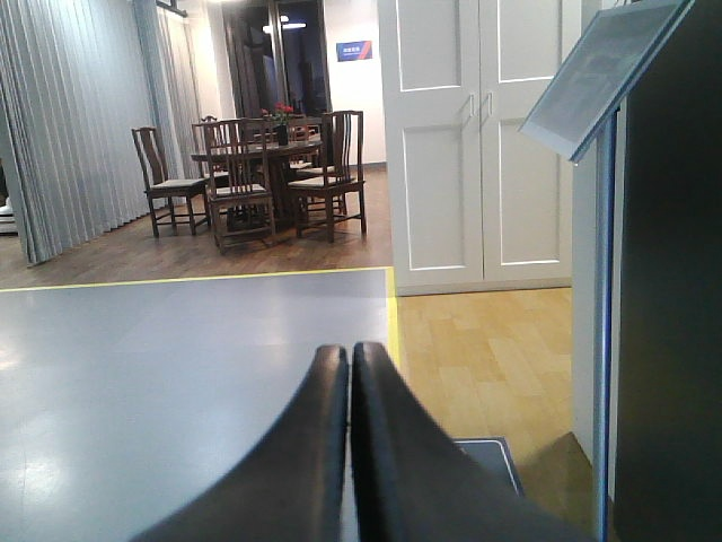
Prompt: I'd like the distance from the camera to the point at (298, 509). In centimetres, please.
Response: 6.1 centimetres

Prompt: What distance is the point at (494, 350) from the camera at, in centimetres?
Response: 223.4 centimetres

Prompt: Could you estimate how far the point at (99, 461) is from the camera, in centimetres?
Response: 180.6 centimetres

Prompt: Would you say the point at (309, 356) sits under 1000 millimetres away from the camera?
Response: no

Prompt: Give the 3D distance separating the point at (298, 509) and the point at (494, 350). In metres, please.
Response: 2.287 metres

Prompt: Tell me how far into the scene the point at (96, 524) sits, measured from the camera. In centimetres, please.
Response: 151.5 centimetres

